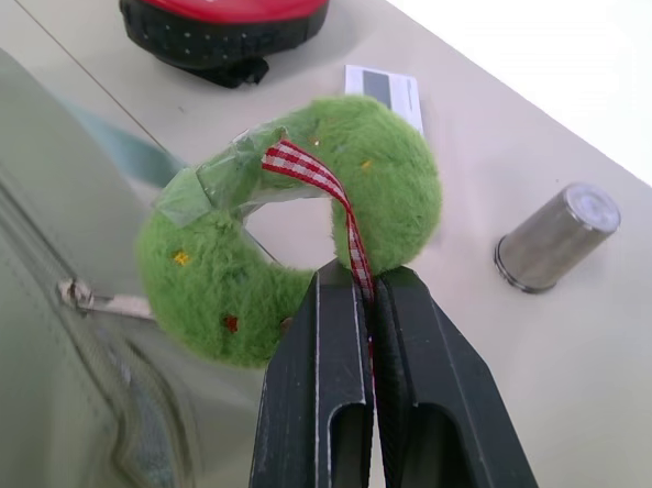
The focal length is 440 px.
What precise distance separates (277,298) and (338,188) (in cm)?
2.7

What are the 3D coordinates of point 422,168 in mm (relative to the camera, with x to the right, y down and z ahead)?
(21, -16, 92)

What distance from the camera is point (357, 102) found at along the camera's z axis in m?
0.097

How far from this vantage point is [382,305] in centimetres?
7.9

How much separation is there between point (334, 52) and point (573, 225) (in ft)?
1.037

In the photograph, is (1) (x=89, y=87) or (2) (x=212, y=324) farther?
(1) (x=89, y=87)

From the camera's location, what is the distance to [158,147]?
37.2 centimetres

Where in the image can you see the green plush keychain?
(287, 224)

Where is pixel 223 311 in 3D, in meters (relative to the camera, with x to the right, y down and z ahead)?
(-0.022, 0.015, 0.094)

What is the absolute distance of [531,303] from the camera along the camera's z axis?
362 millimetres

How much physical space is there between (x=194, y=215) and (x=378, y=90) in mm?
362

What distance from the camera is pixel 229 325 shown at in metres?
0.094

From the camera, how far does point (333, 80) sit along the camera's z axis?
1.520 ft

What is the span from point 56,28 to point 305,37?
24.9 centimetres

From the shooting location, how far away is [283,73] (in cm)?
45.3

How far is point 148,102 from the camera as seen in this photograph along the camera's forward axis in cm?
39.7

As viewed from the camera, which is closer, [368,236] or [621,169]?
[368,236]

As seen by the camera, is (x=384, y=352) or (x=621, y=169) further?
(x=621, y=169)
